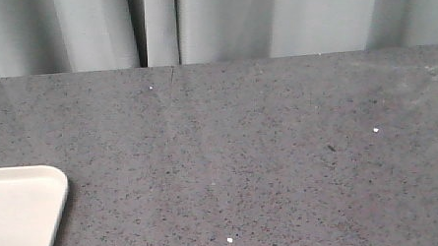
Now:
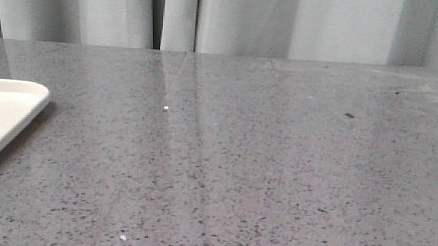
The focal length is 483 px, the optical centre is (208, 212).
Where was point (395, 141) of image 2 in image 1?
[371, 180]
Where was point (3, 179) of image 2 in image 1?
out of view
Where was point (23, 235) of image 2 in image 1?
out of view
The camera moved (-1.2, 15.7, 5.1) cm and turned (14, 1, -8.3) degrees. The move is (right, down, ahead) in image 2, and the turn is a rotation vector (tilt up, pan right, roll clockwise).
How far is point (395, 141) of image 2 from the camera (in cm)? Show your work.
Same point in image 1: (371, 180)
Lens distortion: small
With the camera's turn undone = (371, 180) rotated by (-14, -1, 8.3) degrees = (359, 322)
Disparity in y = 322 - 141 = 181 px
Pixels from centre = 322 - 212 = 110 px
Depth = (focal length * move down - pixels from centre * move ahead) / disparity = (483 * 15.7 - 110 * 5.1) / 181 = (7583.1 - 561) / 181 = 7022.1 / 181 = 38.8 cm
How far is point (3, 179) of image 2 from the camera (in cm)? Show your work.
Same point in image 1: out of view, so can't triangulate
Depth by eye ≈ 30.3 cm
